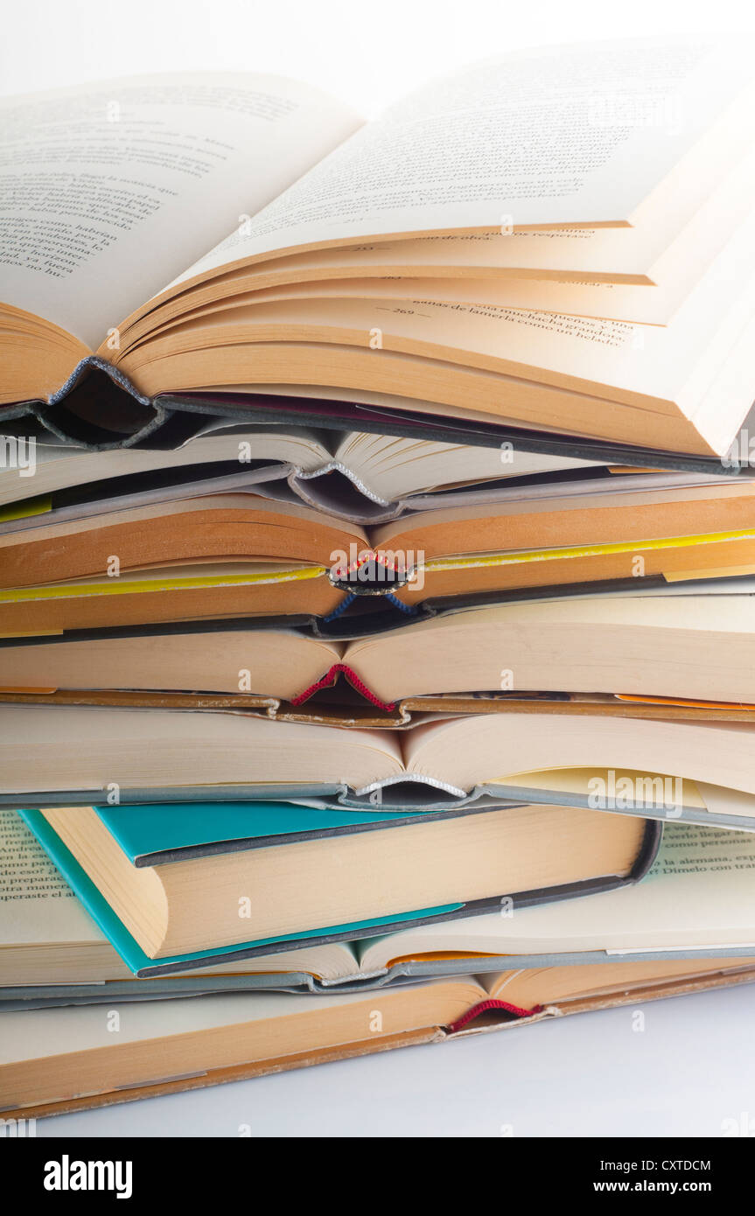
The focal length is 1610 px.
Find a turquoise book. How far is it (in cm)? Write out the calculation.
Location: (317, 870)
Opposite edges: (68, 881), (652, 851)
Size in the image = √((652 - 68)² + (881 - 851)²) = 585 px
Physical size ≈ 15.0 cm
Depth = focal length · physical size / size in the image = 1610 · 15.0 / 585 = 41.3 cm
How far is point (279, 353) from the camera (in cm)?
36.3
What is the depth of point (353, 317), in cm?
36.3
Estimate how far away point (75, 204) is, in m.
0.425
